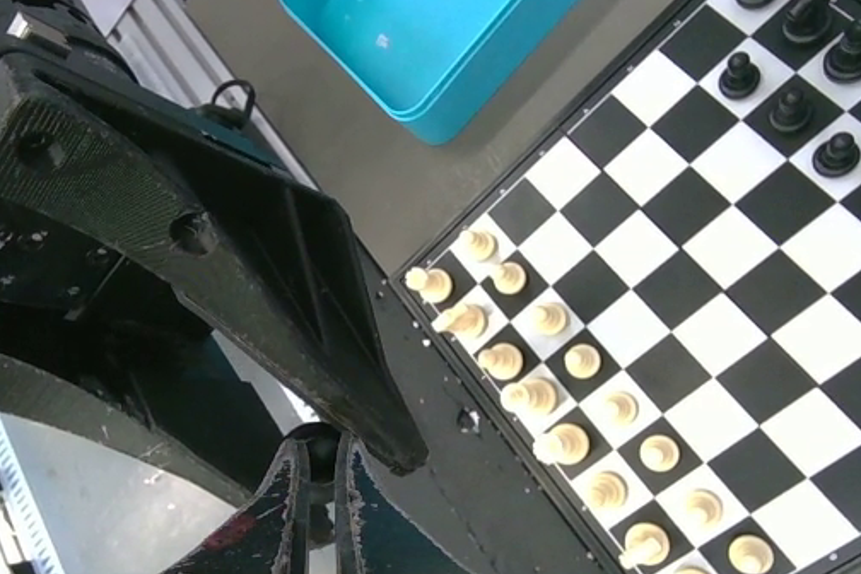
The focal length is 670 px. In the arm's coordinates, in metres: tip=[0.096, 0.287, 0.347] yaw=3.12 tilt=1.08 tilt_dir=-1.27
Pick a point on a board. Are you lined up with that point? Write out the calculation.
Board: pixel (723, 269)
Spot straight below the gripper: (588, 444)
Offset right in the picture: about 0.080 m
Offset up in the picture: about 0.103 m
Picture right, in the arm's axes = (cos(yaw), sin(yaw)) = (cos(3.12), sin(3.12)) = (-1.000, 0.022)
Picture up, in the arm's axes = (-sin(yaw), cos(yaw)) = (-0.022, -1.000)
Move = offset right * picture right + offset up * picture up = 0.080 * (-1.000, 0.022) + 0.103 * (-0.022, -1.000) = (-0.082, -0.101) m
New position = tip + move = (0.096, 0.287) + (-0.082, -0.101) = (0.014, 0.186) m
Length of the move = sqrt((-0.082)^2 + (-0.101)^2) = 0.130 m
Lined up (within 0.02 m)? 0.130 >= 0.02, so no
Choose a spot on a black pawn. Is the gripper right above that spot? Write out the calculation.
Black pawn: pixel (836, 158)
Spot straight below the gripper: (588, 444)
Offset right in the picture: about 0.135 m
Offset up in the picture: about 0.152 m
Picture right, in the arm's axes = (cos(yaw), sin(yaw)) = (cos(3.12), sin(3.12)) = (-1.000, 0.022)
Picture up, in the arm's axes = (-sin(yaw), cos(yaw)) = (-0.022, -1.000)
Move = offset right * picture right + offset up * picture up = 0.135 * (-1.000, 0.022) + 0.152 * (-0.022, -1.000) = (-0.138, -0.149) m
New position = tip + move = (0.096, 0.287) + (-0.138, -0.149) = (-0.042, 0.138) m
Length of the move = sqrt((-0.138)^2 + (-0.149)^2) = 0.203 m
Lined up (within 0.02 m)? 0.203 >= 0.02, so no
